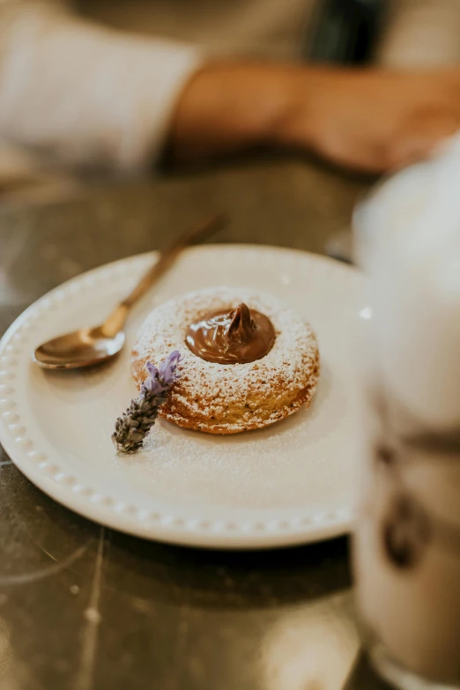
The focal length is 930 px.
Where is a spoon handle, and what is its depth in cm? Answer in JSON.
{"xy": [160, 270], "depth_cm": 43.2}
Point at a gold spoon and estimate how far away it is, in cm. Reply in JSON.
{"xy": [114, 324], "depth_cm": 39.4}
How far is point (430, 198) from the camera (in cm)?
23.8
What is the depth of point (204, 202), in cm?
51.1
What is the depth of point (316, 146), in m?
0.563
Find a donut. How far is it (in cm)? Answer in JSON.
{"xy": [232, 379], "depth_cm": 34.4}
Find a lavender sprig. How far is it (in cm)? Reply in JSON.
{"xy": [145, 405], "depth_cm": 32.8}
